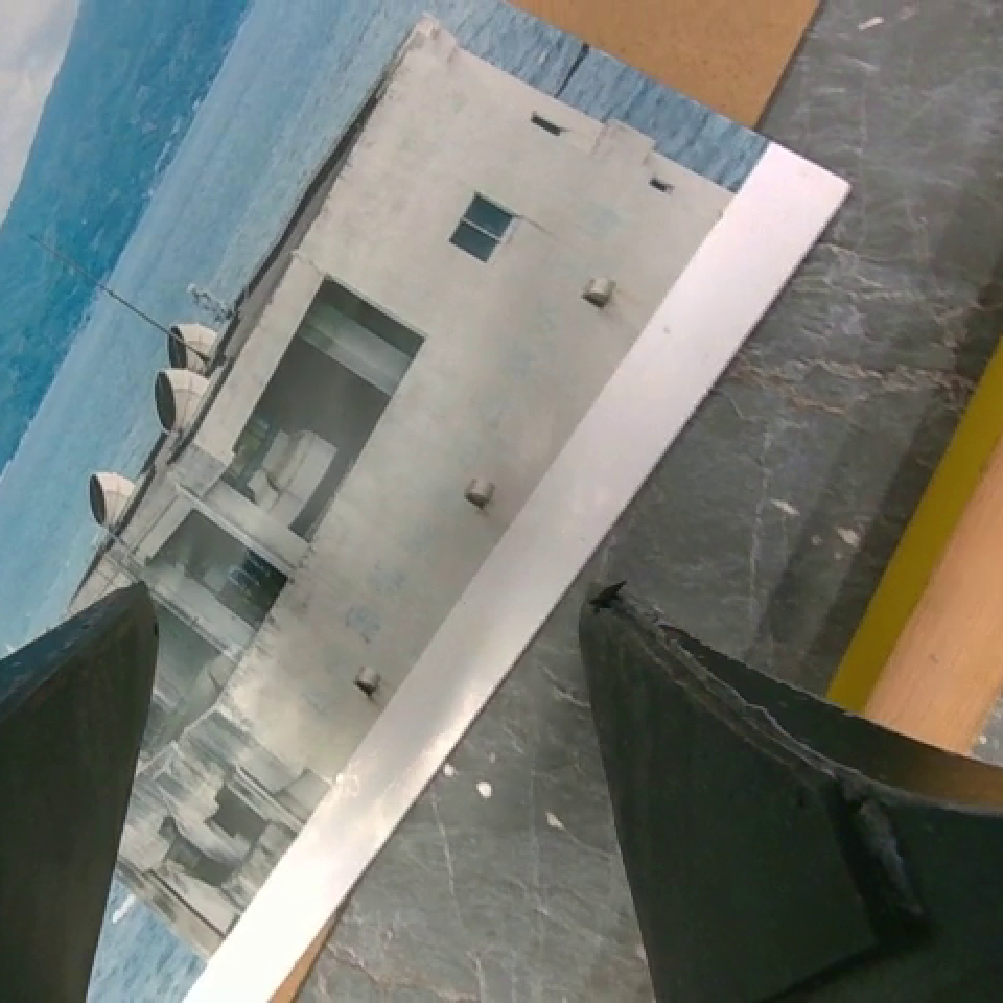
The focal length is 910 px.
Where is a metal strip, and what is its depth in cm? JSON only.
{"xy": [782, 207], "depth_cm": 14.6}
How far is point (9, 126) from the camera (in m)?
0.187
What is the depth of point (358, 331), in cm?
16.8
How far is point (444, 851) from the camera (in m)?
0.171
